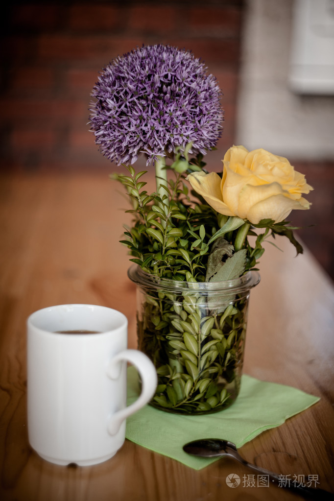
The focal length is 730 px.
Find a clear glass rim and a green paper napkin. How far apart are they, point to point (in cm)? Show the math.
Clear glass rim: pixel (194, 286), depth: about 52.2 cm
Green paper napkin: pixel (216, 425), depth: about 54.1 cm
Offset in the image plane: about 10.6 cm
Depth offset = 54.1 - 52.2 = 1.9 cm
Distance = sqrt(offset in the image plane^2 + depth offset^2) = sqrt(10.6^2 + 1.9^2) = 10.8 cm
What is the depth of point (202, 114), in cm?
52.1
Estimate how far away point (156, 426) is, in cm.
53.5
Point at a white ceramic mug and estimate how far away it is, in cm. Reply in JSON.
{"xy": [80, 383], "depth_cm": 46.9}
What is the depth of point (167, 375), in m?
0.544
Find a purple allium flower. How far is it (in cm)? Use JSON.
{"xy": [155, 105], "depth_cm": 50.7}
